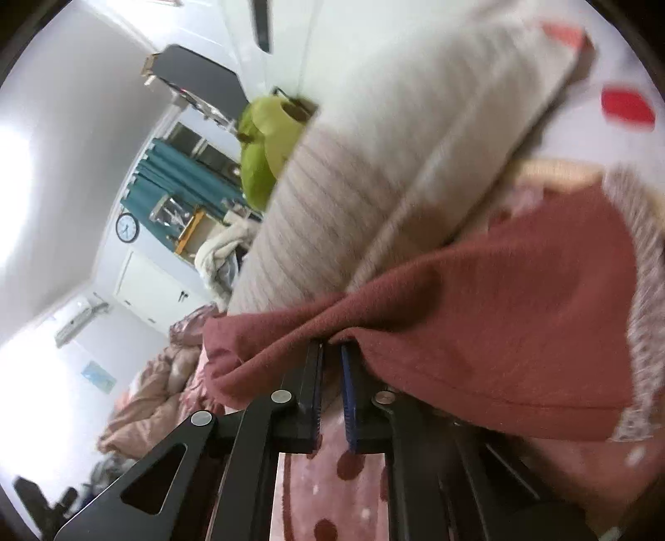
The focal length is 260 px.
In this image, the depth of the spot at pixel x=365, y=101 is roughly 9.8 cm.
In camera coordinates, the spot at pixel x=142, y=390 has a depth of 87.6 cm.
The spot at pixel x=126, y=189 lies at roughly 242.6 cm from the camera.
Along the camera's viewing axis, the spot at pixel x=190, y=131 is 245.6 cm out.
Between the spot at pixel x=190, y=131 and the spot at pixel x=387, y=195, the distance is 344.8 cm.
